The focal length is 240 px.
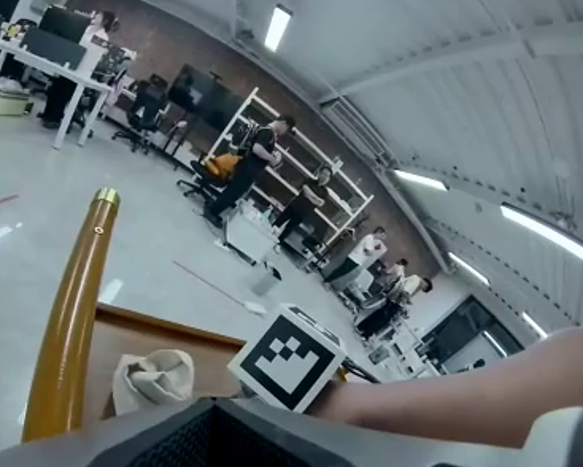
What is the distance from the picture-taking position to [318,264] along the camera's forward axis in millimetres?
5327

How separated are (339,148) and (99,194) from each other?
16.954ft

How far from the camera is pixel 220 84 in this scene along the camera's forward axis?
3.810m

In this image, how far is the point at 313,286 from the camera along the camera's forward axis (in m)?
4.276

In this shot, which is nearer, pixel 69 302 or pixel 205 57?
pixel 69 302

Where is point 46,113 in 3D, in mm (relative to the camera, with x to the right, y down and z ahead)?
(-2760, -1703, 1877)

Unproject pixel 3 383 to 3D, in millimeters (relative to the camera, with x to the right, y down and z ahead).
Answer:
(-852, 440, 288)

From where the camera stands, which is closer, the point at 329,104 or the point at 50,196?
the point at 50,196

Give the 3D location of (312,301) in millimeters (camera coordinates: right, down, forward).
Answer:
(325, 963, 3497)

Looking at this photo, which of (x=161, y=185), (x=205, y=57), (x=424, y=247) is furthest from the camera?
(x=424, y=247)

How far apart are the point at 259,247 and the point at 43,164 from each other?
229.0 centimetres

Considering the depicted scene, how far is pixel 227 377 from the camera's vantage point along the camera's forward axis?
12.61 inches

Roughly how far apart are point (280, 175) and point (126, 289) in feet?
12.831

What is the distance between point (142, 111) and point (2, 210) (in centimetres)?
292.3

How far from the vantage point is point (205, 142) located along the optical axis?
14.073 feet

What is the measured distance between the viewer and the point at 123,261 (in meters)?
1.207

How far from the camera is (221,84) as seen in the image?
3.823 m

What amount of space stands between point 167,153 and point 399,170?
4152 millimetres

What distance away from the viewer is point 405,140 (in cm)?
394.4

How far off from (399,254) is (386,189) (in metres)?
1.561

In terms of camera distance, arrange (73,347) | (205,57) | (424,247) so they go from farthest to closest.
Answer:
(424,247) → (205,57) → (73,347)

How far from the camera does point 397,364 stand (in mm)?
4566

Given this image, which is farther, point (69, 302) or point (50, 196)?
point (50, 196)
